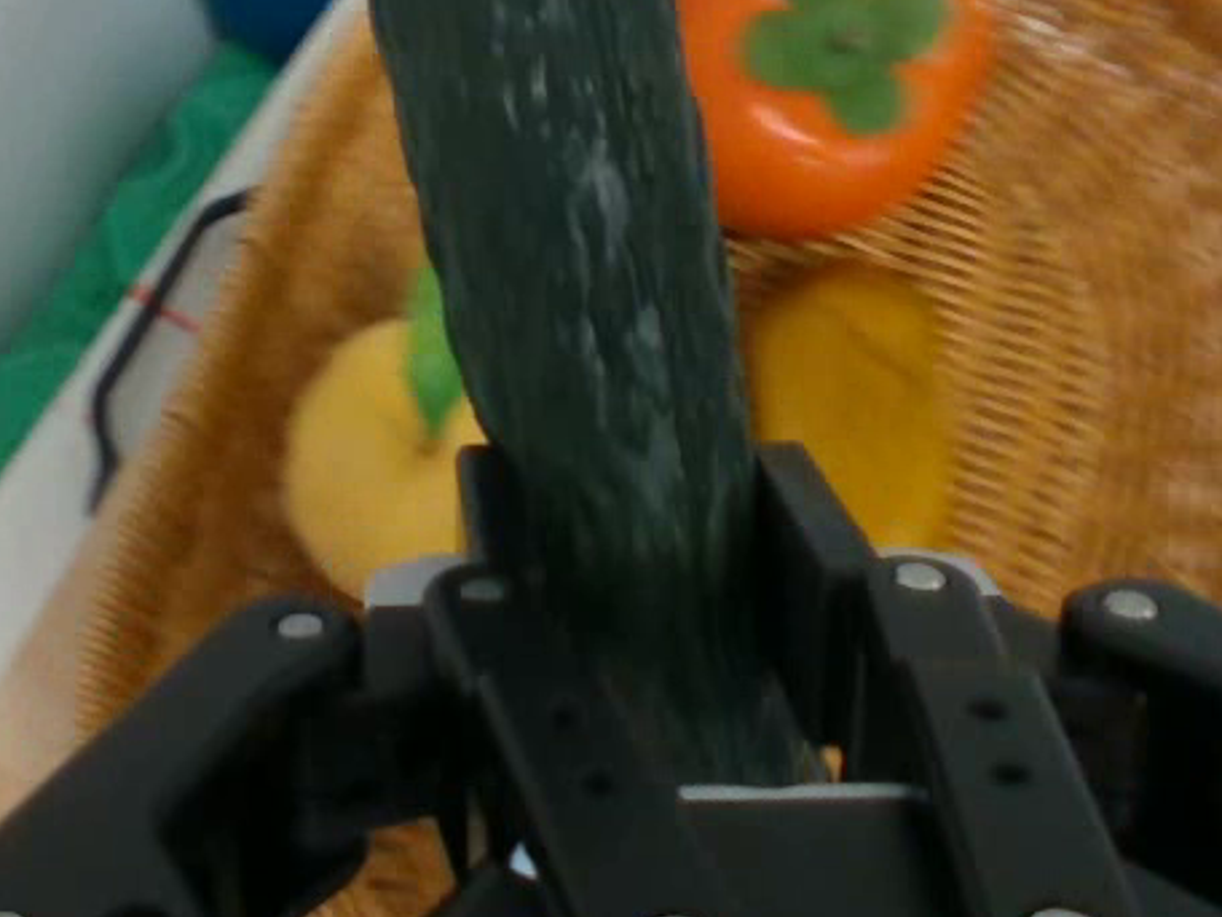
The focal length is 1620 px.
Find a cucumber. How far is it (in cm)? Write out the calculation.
Location: (550, 221)
Edges: (436, 270), (714, 214)
Size in pixels = sqrt((714 - 436)^2 + (270 - 214)^2) = 284 px
True size: about 3.0 cm
Distance = focal length * true size / size in pixels = 1620 * 3.0 / 284 = 17.1 cm
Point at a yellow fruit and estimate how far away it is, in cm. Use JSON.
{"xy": [371, 449], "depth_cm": 37.6}
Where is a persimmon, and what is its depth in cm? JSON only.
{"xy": [840, 57], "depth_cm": 40.3}
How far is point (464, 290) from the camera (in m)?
0.174
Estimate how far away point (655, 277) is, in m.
0.169
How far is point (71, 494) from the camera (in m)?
0.484
